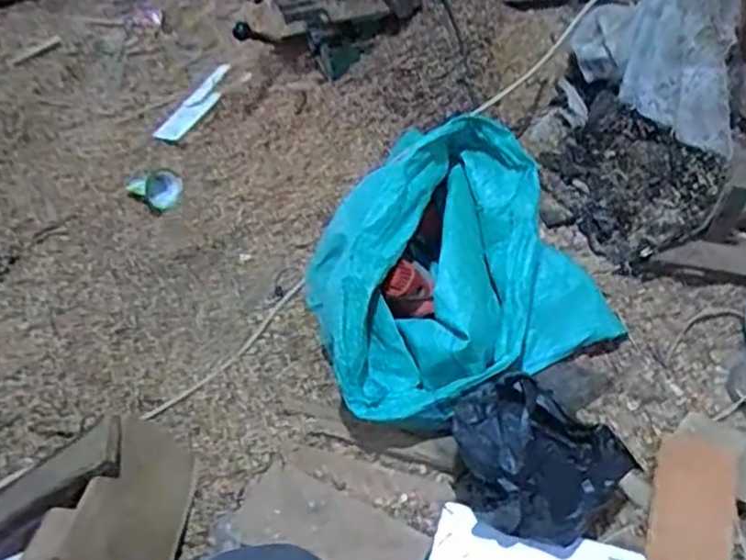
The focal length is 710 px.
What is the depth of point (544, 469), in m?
0.71
